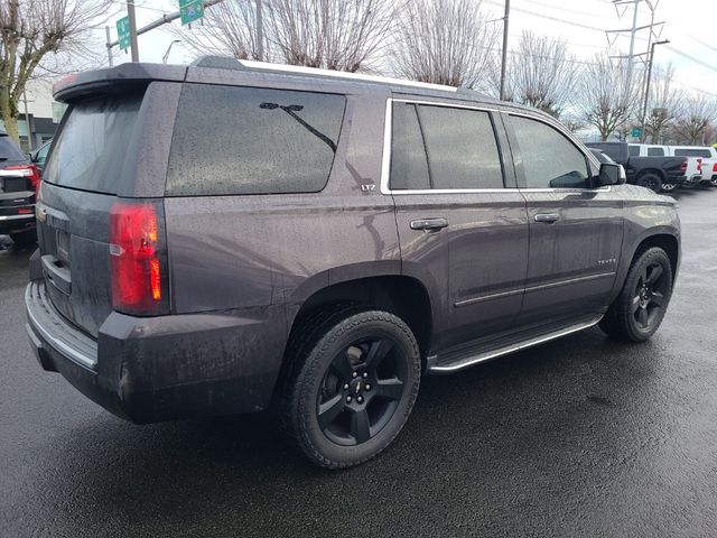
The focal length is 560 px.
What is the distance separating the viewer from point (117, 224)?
7.08ft

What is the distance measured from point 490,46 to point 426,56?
3.26 meters

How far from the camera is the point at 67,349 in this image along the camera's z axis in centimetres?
248

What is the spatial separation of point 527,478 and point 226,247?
182 centimetres

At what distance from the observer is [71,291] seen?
260 cm

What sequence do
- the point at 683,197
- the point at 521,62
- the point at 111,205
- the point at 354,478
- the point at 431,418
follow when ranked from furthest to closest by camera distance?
1. the point at 521,62
2. the point at 683,197
3. the point at 431,418
4. the point at 354,478
5. the point at 111,205

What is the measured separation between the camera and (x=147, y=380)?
2.18 metres

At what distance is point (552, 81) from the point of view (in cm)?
2866

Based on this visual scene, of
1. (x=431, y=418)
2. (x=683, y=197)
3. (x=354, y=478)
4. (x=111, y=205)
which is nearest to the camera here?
(x=111, y=205)

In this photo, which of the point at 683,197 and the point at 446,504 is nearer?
the point at 446,504

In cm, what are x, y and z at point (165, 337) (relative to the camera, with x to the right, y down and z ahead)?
(-75, 27, 217)

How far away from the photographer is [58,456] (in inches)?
113

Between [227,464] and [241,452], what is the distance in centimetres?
12

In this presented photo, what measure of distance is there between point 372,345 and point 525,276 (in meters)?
1.21

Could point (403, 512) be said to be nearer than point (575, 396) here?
Yes

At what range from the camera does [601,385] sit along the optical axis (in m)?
3.86

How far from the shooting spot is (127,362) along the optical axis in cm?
214

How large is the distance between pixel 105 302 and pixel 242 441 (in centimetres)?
118

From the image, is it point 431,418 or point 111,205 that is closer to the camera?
point 111,205

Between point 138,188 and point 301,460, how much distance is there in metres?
1.59

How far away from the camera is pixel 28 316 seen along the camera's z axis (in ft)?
9.87

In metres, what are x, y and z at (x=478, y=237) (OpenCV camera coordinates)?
(0.68, -0.18, 3.14)

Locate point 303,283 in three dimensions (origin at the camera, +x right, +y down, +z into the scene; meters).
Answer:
(-0.25, 0.06, 2.47)
